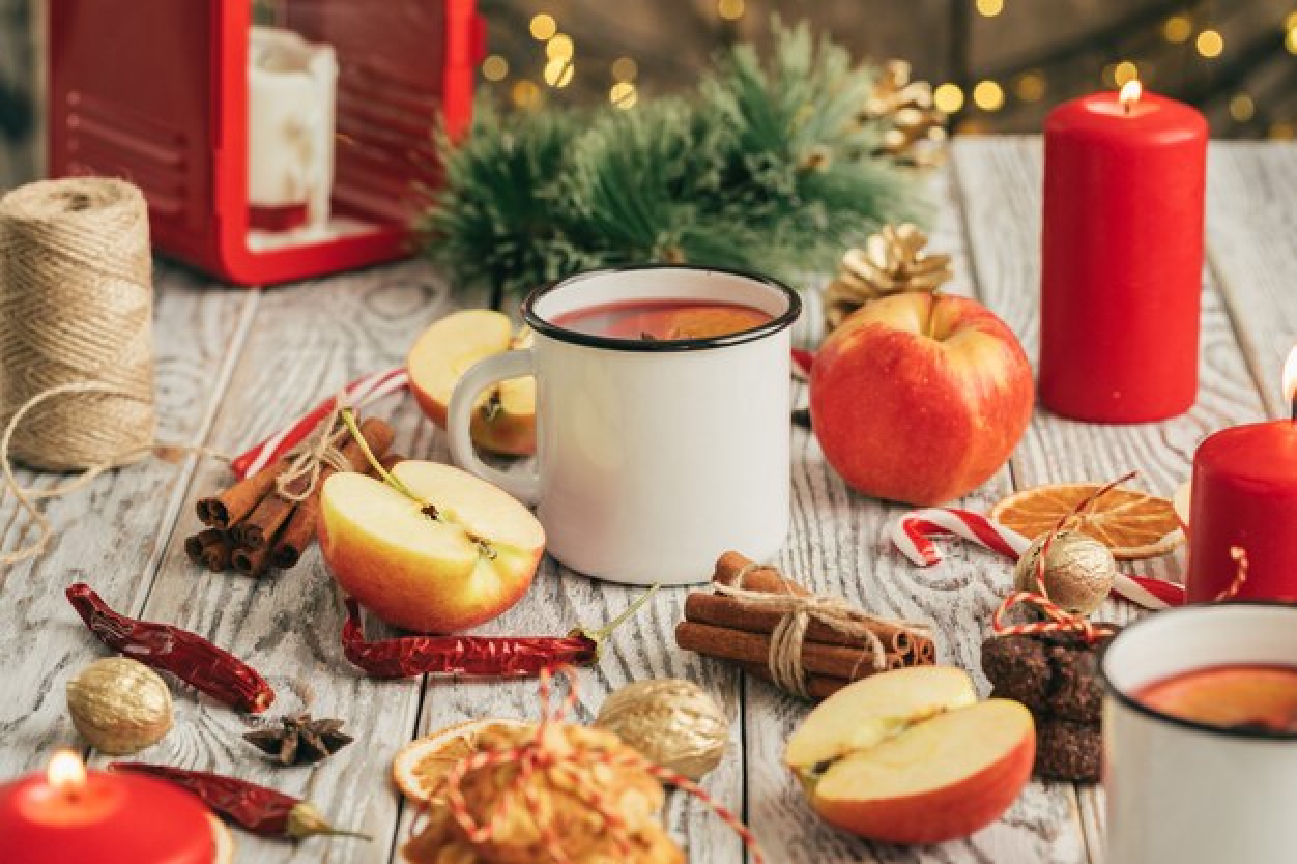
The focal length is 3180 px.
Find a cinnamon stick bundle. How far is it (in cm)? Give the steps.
Location: (821, 637)
Opposite edges: (684, 606), (933, 661)
Size in pixels = sqrt((933 - 684)**2 + (661 - 606)**2) = 255 px
True size ~ 7.7 cm
Distance from the camera = focal length * true size / size in pixels = 3180 * 7.7 / 255 = 96.0 cm
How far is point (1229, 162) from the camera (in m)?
1.459
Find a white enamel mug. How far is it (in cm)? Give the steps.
Location: (651, 427)
Opposite edges: (477, 365), (788, 481)
Size in pixels = sqrt((788 - 477)**2 + (481 - 365)**2) = 332 px
True size ~ 10.6 cm
Distance from the camera = focal length * true size / size in pixels = 3180 * 10.6 / 332 = 101.5 cm
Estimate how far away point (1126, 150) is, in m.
1.125
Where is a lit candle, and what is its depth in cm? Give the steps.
Location: (1119, 255)
Opposite edges: (1115, 421), (1132, 81)
Size in pixels = sqrt((1132 - 1115)**2 + (421 - 81)**2) = 340 px
True size ~ 12.2 cm
Distance from the camera = focal length * true size / size in pixels = 3180 * 12.2 / 340 = 114.1 cm
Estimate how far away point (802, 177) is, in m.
1.306
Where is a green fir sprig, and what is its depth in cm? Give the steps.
Location: (680, 177)
Opposite edges: (419, 222), (920, 173)
Size in pixels = sqrt((920 - 419)**2 + (222 - 173)**2) = 503 px
True size ~ 20.5 cm
Distance from the camera = focal length * true size / size in pixels = 3180 * 20.5 / 503 = 129.6 cm
